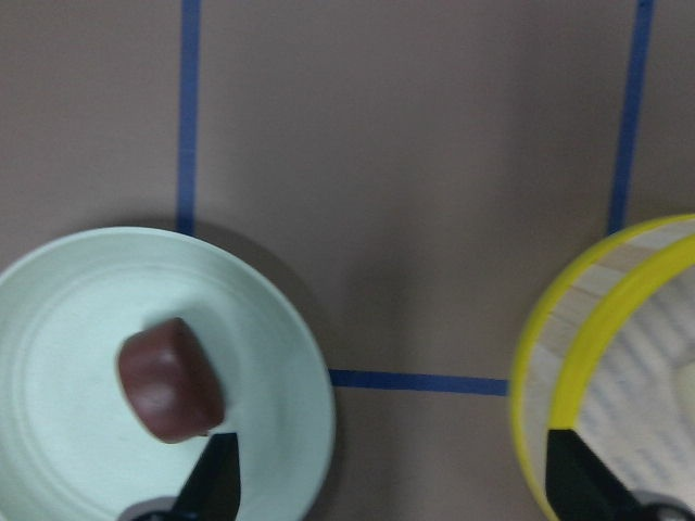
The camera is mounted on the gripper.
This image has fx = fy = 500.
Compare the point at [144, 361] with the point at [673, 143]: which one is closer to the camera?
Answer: the point at [144, 361]
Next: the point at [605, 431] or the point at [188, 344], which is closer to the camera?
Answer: the point at [605, 431]
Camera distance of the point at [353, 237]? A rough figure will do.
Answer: about 28 centimeters
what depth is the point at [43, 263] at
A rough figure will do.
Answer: about 26 centimeters
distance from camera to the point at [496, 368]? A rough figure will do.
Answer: about 30 centimeters
